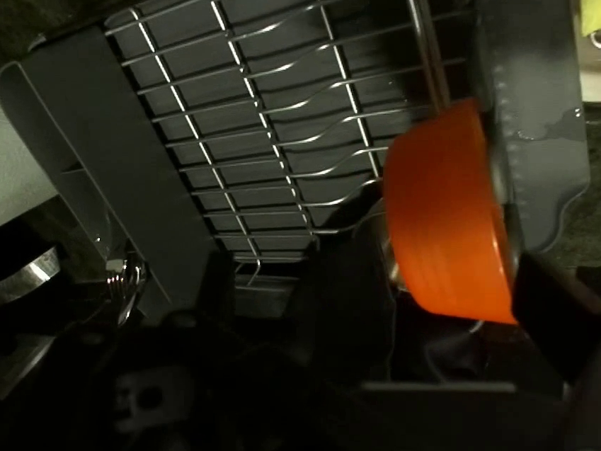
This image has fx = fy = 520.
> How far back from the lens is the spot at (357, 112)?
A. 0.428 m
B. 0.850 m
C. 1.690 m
A. 0.428 m
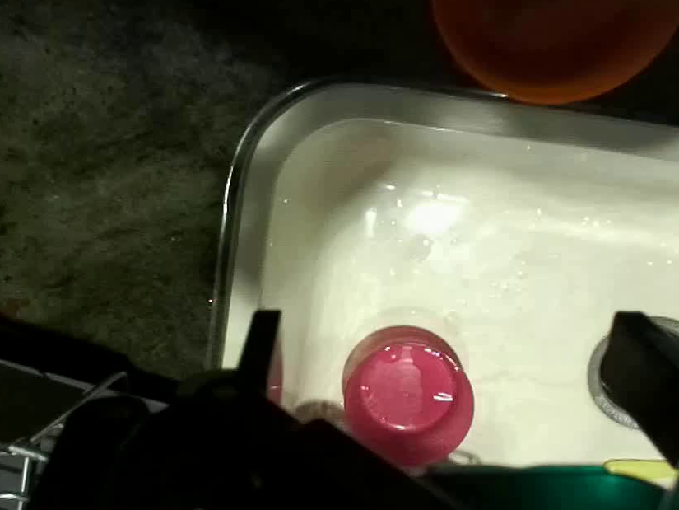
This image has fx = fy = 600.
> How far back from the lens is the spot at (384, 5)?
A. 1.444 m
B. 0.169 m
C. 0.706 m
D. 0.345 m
D. 0.345 m
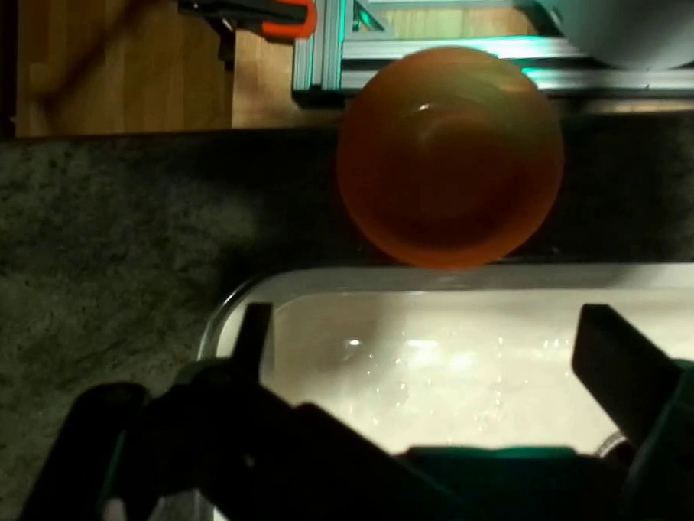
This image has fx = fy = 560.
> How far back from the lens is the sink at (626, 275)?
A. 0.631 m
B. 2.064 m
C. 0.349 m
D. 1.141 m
C. 0.349 m
